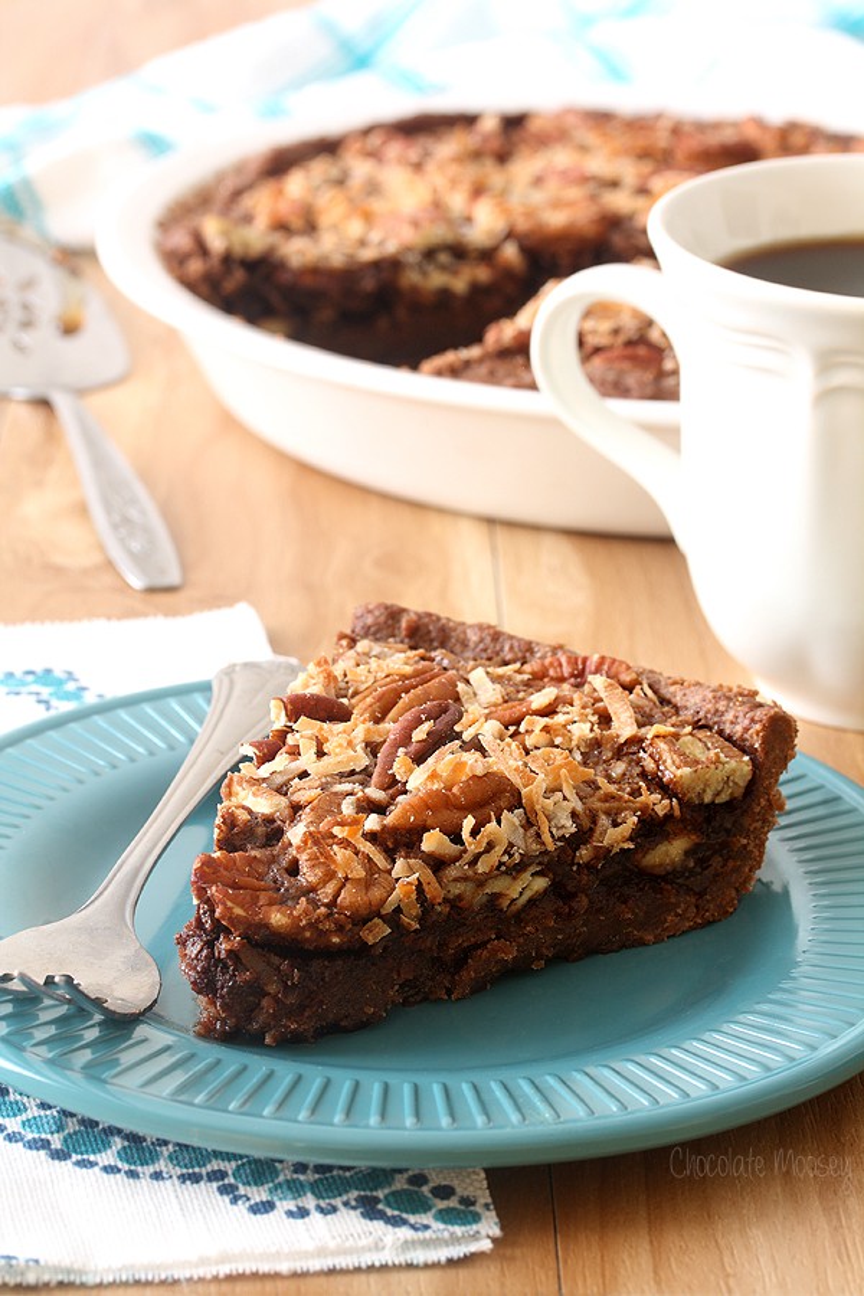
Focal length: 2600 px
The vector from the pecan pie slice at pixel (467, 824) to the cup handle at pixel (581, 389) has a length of 149 mm.
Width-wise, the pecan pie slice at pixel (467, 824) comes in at 65 mm.
